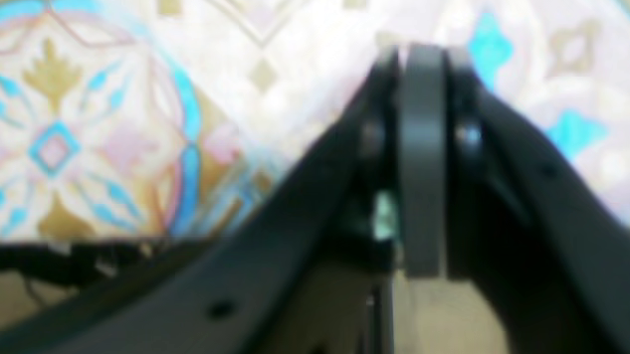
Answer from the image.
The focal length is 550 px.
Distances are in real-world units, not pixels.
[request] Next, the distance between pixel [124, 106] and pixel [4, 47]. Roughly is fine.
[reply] Approximately 4 centimetres.
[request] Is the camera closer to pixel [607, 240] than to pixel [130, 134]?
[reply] Yes.
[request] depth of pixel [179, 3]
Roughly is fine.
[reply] Approximately 15 centimetres.
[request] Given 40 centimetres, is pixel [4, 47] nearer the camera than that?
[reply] Yes.
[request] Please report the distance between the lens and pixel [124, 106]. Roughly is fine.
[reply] Approximately 16 centimetres.
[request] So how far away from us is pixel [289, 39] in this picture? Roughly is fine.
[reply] Approximately 15 centimetres.
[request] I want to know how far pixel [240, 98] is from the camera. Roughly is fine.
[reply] Approximately 16 centimetres.
